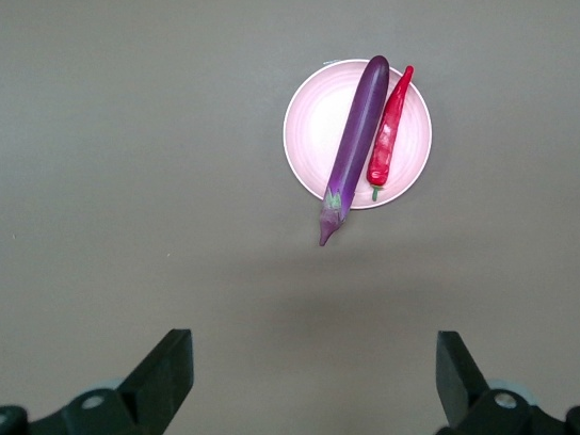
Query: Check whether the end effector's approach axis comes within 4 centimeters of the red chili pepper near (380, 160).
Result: No
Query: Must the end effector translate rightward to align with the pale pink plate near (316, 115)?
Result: No
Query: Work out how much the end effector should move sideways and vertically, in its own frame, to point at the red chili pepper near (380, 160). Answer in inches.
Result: right 2.3 / up 2.3
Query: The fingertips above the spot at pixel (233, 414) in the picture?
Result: Yes
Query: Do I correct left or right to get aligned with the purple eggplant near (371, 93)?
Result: right
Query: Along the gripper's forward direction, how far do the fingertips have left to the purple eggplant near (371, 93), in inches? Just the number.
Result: 14.7
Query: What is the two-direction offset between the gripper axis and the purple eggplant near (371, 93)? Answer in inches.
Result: right 1.8 / up 5.7
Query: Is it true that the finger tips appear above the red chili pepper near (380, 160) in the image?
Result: No
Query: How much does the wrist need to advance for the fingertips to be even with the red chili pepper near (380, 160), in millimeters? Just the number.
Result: 389
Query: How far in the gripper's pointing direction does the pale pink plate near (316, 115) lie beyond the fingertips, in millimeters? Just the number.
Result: 422
